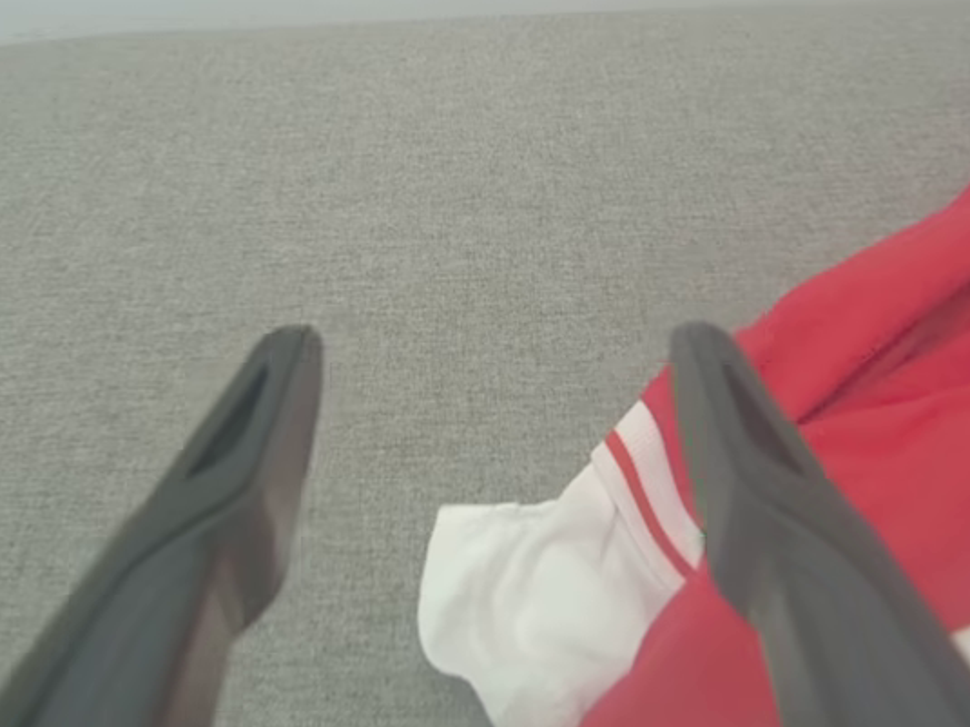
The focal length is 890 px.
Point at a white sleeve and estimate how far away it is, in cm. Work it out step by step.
Location: (544, 579)
Edge pixels: (449, 674), (629, 521)
Span in pixels = sqrt((629 - 449)^2 + (674 - 521)^2) = 236 px
Real span ≈ 5.1 cm
Distance = focal length * real span / span in pixels = 890 * 5.1 / 236 = 19.2 cm
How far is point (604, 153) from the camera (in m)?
0.33
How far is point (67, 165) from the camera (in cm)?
33.8
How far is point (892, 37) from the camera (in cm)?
40.0
